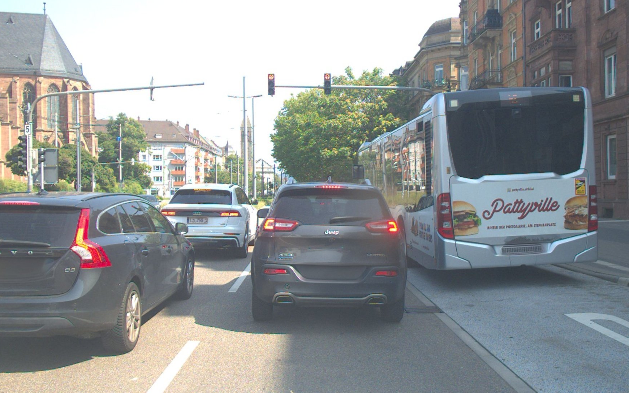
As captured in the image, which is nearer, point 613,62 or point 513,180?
point 513,180

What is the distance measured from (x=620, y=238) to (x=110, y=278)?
1479cm

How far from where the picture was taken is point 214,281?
9.86 meters

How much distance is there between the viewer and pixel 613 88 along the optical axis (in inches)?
1017

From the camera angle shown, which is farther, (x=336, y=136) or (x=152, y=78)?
(x=336, y=136)

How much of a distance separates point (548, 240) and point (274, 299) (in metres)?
4.72

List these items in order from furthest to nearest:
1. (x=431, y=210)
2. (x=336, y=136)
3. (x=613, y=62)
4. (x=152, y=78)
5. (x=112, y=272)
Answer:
(x=336, y=136)
(x=613, y=62)
(x=152, y=78)
(x=431, y=210)
(x=112, y=272)

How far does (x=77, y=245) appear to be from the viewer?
4.98 metres

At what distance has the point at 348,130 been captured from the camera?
211 ft

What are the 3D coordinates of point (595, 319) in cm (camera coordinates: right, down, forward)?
(325, 136, 678)

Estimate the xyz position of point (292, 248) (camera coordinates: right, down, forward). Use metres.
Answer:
(-0.24, 0.54, 6.32)

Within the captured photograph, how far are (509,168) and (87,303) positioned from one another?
249 inches

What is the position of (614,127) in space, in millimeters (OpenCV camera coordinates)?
(13067, -2873, 25404)

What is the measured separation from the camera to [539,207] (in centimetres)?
882

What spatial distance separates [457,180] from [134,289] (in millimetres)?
5126

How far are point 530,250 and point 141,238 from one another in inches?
228

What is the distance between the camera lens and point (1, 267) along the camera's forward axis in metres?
4.92

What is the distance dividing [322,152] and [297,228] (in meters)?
55.6

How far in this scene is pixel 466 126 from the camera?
28.9ft

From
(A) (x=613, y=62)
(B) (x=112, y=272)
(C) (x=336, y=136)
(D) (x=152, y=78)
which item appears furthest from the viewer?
(C) (x=336, y=136)

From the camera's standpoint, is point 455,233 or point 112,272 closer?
point 112,272

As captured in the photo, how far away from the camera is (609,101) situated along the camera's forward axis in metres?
25.8

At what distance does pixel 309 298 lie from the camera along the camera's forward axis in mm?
6292
